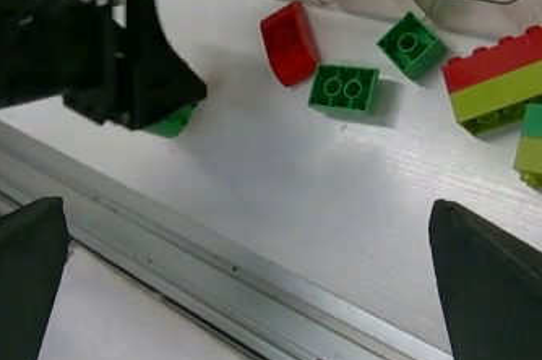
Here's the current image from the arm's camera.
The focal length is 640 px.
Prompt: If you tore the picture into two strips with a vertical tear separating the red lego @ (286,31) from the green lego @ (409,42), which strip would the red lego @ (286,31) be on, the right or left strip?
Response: Left

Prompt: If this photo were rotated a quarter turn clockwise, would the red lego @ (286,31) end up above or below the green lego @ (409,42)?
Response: Above

